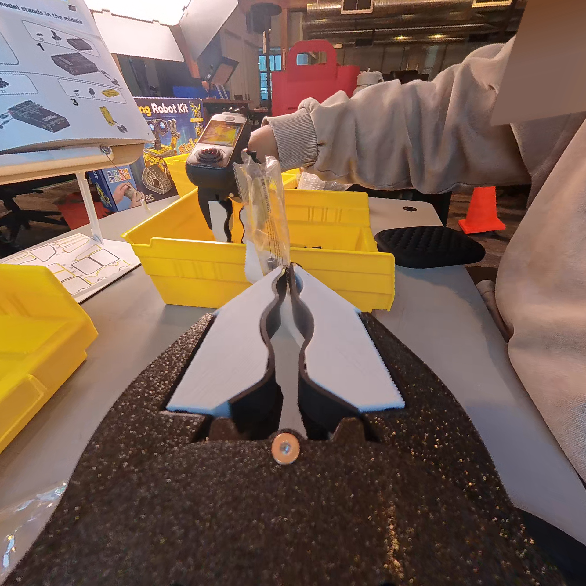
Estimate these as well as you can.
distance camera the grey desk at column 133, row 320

11.9 inches

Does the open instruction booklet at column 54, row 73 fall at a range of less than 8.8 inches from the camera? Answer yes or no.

No

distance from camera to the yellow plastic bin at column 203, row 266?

10.7 inches

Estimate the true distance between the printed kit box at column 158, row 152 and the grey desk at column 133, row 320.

20.8 inches

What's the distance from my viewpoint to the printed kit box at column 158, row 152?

24.6 inches

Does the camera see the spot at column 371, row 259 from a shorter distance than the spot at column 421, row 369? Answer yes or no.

No

